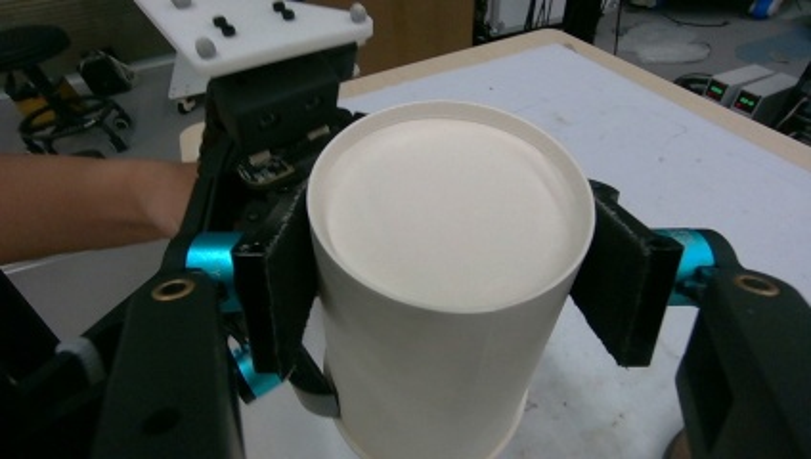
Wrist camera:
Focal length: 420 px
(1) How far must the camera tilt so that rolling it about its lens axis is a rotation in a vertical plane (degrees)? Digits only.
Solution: 45
